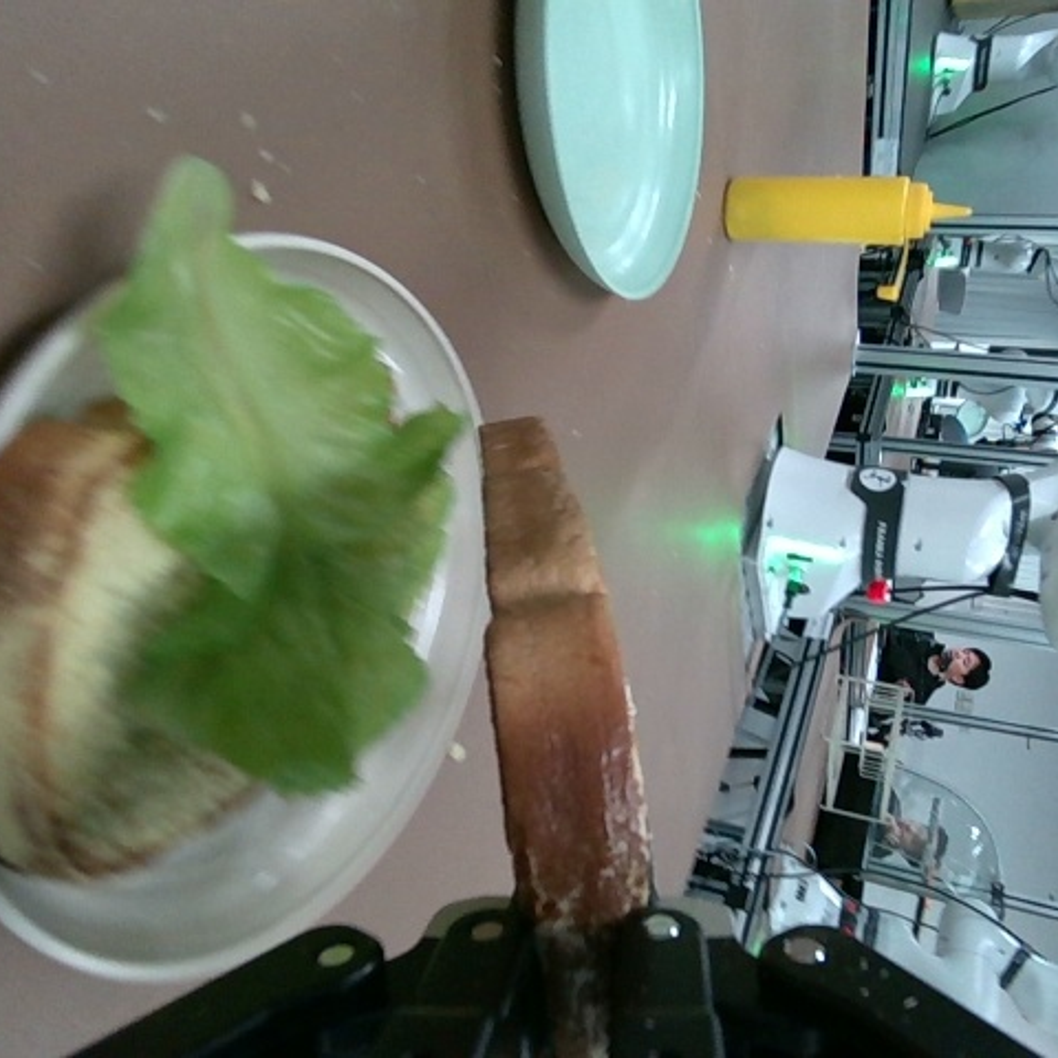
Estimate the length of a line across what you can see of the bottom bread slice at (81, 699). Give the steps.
Actual span ≈ 10.0 cm
Opposite edges: (13, 439), (126, 872)
Apparent span = √((126 − 13)² + (872 − 439)²) = 448 px
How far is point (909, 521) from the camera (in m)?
0.874
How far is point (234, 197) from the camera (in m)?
0.241
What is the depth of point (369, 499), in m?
0.221
